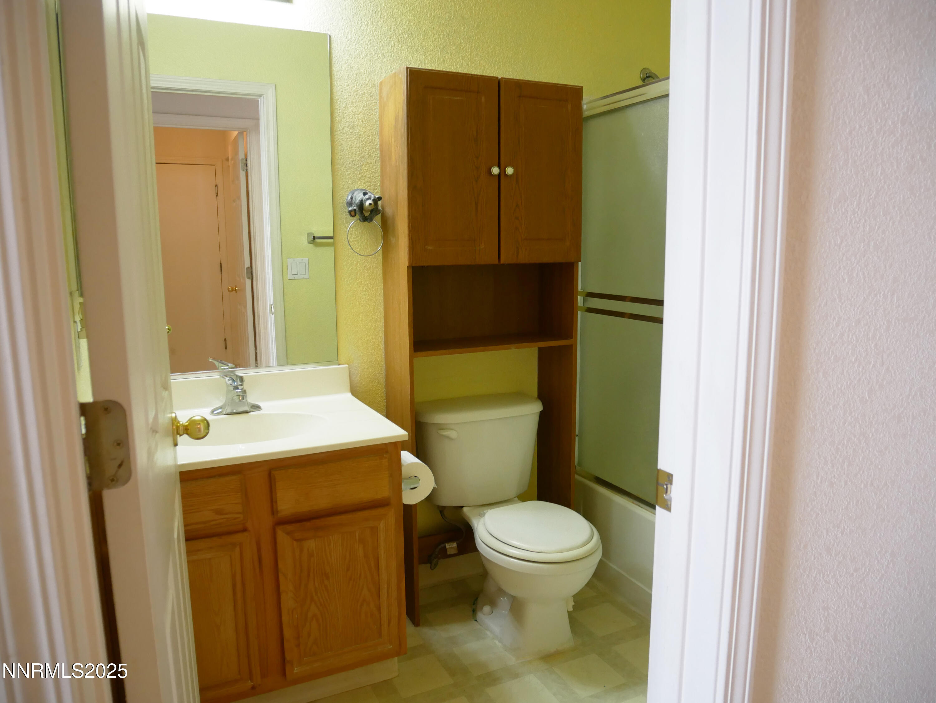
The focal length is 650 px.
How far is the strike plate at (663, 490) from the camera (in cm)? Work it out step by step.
Opposite edges: (665, 470), (663, 508)
Physical size ~ 5.6 cm
Size in the image = sqrt((665 - 663)**2 + (508 - 470)**2) = 38 px
Distance from the camera = focal length * physical size / size in the image = 650 * 5.6 / 38 = 95.8 cm
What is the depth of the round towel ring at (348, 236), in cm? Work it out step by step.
Opposite edges: (345, 238), (383, 238)
Physical size ~ 12.7 cm
Size in the image = 383 - 345 = 38 px
Distance from the camera = focal length * physical size / size in the image = 650 * 12.7 / 38 = 217.2 cm
